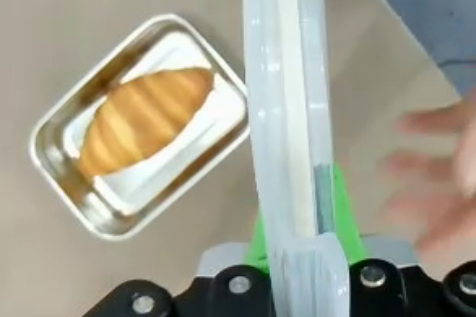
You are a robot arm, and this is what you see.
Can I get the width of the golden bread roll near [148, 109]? 65 millimetres
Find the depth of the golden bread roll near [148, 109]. 490 millimetres
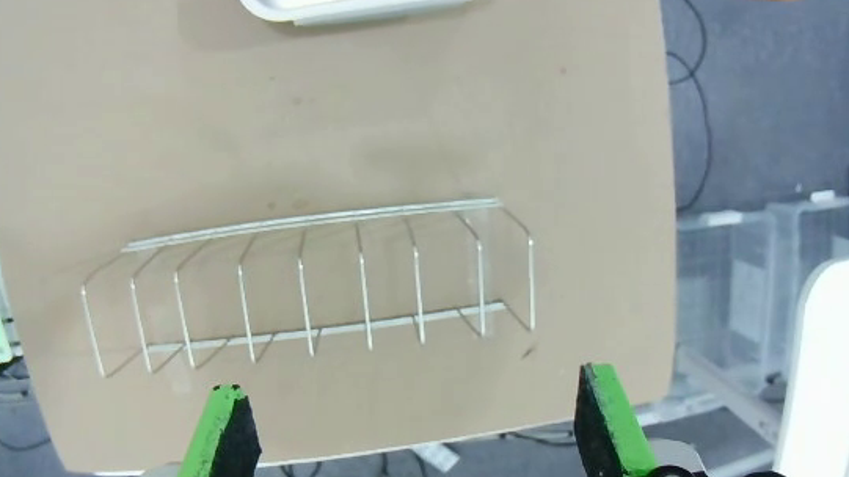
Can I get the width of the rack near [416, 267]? 111 millimetres
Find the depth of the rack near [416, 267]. 445 millimetres
